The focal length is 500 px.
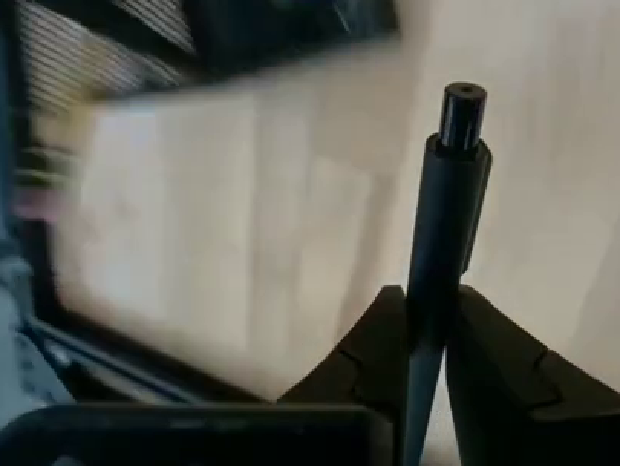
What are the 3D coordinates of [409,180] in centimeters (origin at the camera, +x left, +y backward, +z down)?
(-4.6, -22.4, -2.4)

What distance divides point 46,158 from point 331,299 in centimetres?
20.9

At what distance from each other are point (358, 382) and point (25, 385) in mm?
414

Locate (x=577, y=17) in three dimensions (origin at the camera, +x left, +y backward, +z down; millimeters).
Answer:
(-99, -169, -80)

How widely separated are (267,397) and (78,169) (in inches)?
7.27

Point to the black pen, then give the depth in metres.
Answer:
(435, 269), 0.090 metres

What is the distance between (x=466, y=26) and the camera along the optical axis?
190mm

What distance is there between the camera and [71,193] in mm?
341

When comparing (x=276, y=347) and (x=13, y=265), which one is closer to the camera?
(x=276, y=347)

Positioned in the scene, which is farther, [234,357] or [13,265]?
[13,265]

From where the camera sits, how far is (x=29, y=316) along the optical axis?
37.7 cm

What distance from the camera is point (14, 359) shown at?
1.307 ft

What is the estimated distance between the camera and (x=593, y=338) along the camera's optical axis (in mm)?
205

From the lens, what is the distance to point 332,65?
0.224 metres

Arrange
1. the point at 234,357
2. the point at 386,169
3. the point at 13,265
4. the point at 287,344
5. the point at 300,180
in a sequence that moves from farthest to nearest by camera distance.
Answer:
the point at 13,265
the point at 234,357
the point at 287,344
the point at 300,180
the point at 386,169

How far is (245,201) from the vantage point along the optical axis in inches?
10.81

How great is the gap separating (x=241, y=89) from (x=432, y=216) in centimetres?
18.8

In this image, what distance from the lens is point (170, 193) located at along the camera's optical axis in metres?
0.299
